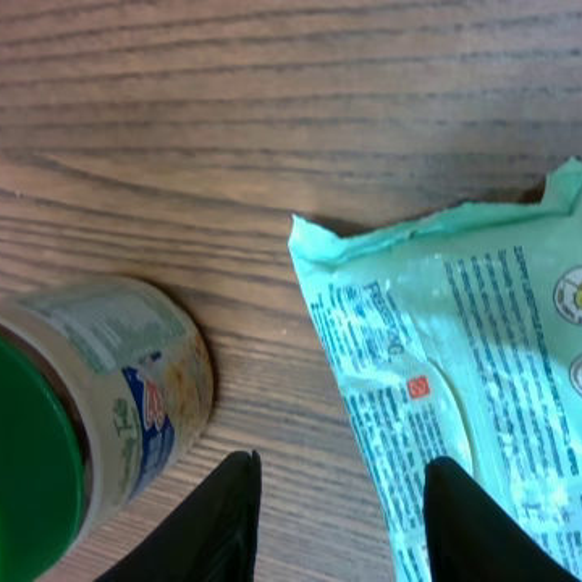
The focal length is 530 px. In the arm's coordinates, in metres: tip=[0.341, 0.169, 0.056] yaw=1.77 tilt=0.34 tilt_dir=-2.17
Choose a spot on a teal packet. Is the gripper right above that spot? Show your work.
Teal packet: pixel (464, 299)
Going straight down, the gripper lands at: (386, 392)
Offset right in the image ≈ 0.018 m
Offset up in the image ≈ 0.026 m
Image right, in the arm's axes = (cos(yaw), sin(yaw)) = (cos(1.77), sin(1.77)) = (-0.198, 0.980)
Image up, in the arm's axes = (-sin(yaw), cos(yaw)) = (-0.980, -0.198)
Move = offset right · image right + offset up · image up = 0.018 · (-0.198, 0.980) + 0.026 · (-0.980, -0.198) = (-0.029, 0.012) m
Goal = tip + move = (0.341, 0.169) + (-0.029, 0.012) = (0.312, 0.181) m
Length of the move = √((-0.029)² + 0.012²) = 0.031 m
Lined up (within 0.02 m)? 0.031 ≥ 0.02, so no
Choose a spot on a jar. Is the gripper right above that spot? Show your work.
Jar: pixel (21, 403)
Going straight down, the gripper lands at: (386, 392)
Offset right in the image ≈ -0.067 m
Offset up in the image ≈ 0.008 m (as if seen from straight overhead; perspective puts the point's pixel below the landing spot)
Image right, in the arm's axes = (cos(yaw), sin(yaw)) = (cos(1.77), sin(1.77)) = (-0.198, 0.980)
Image up, in the arm's axes = (-sin(yaw), cos(yaw)) = (-0.980, -0.198)
Move = offset right · image right + offset up · image up = -0.067 · (-0.198, 0.980) + 0.008 · (-0.980, -0.198) = (0.005, -0.067) m
Goal = tip + move = (0.341, 0.169) + (0.005, -0.067) = (0.346, 0.102) m
Length of the move = √(0.005² + (-0.067)²) = 0.067 m
Lined up (within 0.02 m)? 0.067 ≥ 0.02, so no
